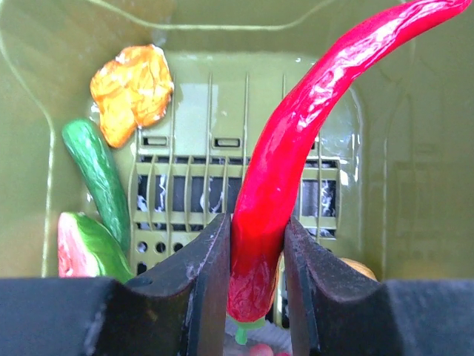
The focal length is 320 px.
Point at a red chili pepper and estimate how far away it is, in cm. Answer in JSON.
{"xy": [301, 141], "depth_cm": 11.6}
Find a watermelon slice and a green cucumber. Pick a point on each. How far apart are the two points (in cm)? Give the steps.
Watermelon slice: at (84, 248), depth ≈ 22.4 cm
Green cucumber: at (98, 174), depth ≈ 24.7 cm
Offset across the image ≈ 5.3 cm
Depth offset = 24.7 − 22.4 = 2.3 cm
Straight-line distance = √(offset across the image² + depth offset²) = √(5.3² + 2.3²) = 5.8 cm
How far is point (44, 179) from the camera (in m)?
0.234
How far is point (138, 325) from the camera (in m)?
0.044
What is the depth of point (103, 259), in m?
0.219
